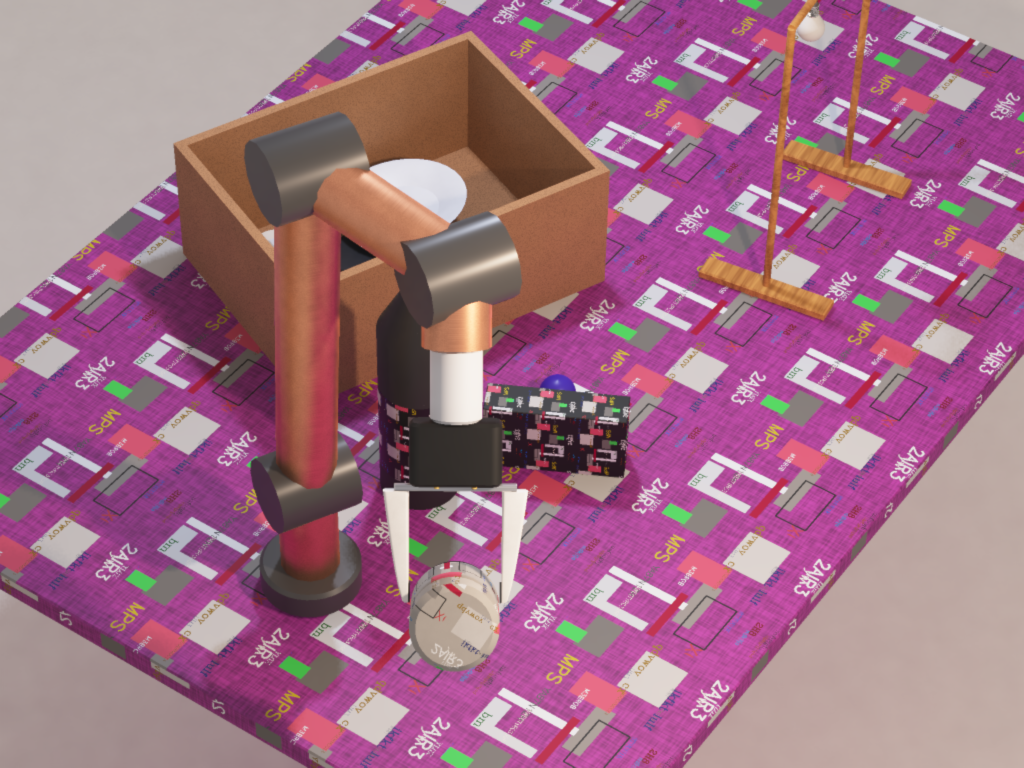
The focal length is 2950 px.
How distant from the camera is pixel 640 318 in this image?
11.231 ft

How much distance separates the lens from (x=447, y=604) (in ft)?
8.71

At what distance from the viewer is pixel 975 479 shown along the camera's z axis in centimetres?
432.8

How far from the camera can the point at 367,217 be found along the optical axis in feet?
8.65

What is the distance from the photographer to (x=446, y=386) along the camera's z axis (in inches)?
104.37

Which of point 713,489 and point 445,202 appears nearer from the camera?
point 713,489

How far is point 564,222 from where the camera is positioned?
3.36 meters

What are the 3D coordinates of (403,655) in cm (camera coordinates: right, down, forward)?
(-11.2, 28.1, 305.8)

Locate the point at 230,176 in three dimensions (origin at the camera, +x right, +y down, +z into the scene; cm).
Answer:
(-32.8, -24.2, 344.0)

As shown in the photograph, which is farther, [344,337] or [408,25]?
[408,25]

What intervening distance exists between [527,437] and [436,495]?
118 millimetres

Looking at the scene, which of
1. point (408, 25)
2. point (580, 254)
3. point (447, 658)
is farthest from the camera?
point (408, 25)

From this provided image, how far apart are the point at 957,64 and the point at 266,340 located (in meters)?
1.01

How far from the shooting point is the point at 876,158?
363.2 cm

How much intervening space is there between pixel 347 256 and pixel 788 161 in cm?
57.8

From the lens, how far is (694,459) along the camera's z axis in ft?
10.71

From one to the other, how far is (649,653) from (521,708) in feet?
0.50
